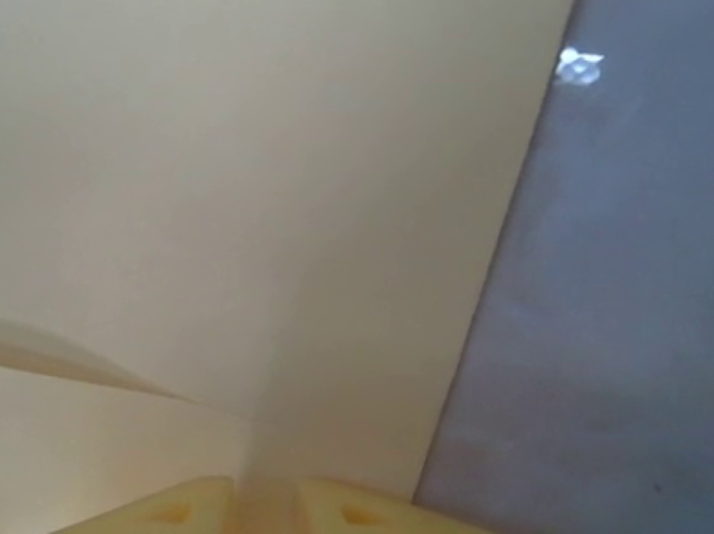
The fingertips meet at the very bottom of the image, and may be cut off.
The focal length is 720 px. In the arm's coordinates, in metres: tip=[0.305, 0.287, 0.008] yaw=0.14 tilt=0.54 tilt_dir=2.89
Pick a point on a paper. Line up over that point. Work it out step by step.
Paper: pixel (175, 101)
Spot straight below the gripper: (271, 509)
Gap right in the image: about -0.010 m
Gap up in the image: about 0.051 m
Image right, in the arm's axes = (cos(yaw), sin(yaw)) = (cos(0.14), sin(0.14)) = (0.990, 0.140)
Image up, in the arm's axes = (-sin(yaw), cos(yaw)) = (-0.140, 0.990)
Move = gap right * image right + gap up * image up = -0.010 * (0.990, 0.140) + 0.051 * (-0.140, 0.990) = (-0.017, 0.049) m
Target = tip + move = (0.305, 0.287) + (-0.017, 0.049) = (0.288, 0.336) m
Length of the move = sqrt((-0.017)^2 + 0.049^2) = 0.052 m
Lined up to begin with (within 0.02 m)? 0.052 >= 0.02, so no
